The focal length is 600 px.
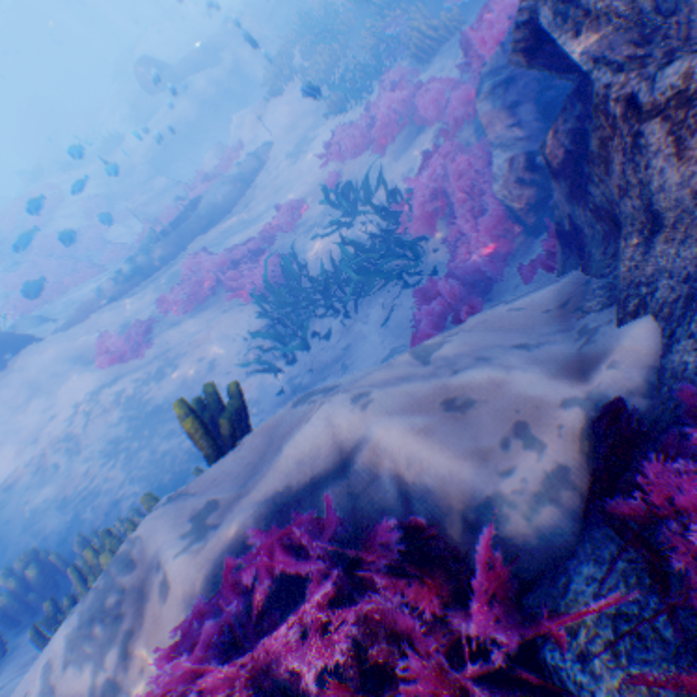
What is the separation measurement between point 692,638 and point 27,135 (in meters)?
57.9

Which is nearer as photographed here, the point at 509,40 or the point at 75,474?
the point at 509,40

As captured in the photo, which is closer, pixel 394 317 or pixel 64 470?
pixel 394 317

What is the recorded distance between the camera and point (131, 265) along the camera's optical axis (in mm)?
16126

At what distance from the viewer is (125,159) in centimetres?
3010

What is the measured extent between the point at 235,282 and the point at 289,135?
23.4ft

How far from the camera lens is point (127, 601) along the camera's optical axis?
155 inches

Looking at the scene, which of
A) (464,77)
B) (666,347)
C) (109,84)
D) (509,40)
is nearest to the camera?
(666,347)

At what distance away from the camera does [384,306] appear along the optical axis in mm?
9903

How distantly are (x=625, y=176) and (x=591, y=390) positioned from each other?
154cm

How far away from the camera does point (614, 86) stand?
11.9 feet

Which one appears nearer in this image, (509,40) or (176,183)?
(509,40)

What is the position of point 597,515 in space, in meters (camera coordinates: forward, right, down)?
(3.07, 1.21, 0.79)

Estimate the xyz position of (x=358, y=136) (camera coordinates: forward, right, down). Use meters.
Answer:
(13.27, 0.23, -4.94)

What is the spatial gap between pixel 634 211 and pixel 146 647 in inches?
162

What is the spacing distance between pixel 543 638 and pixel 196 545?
6.44 ft

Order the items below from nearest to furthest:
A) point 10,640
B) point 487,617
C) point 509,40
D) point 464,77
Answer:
1. point 487,617
2. point 509,40
3. point 10,640
4. point 464,77

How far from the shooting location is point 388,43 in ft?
49.2

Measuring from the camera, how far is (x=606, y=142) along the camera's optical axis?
3.90m

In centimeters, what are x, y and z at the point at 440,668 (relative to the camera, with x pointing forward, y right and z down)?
(285, 40, 137)

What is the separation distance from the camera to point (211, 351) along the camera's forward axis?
1216 centimetres

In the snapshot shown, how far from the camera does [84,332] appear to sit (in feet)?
48.5

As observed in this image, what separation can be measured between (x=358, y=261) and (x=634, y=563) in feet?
26.5
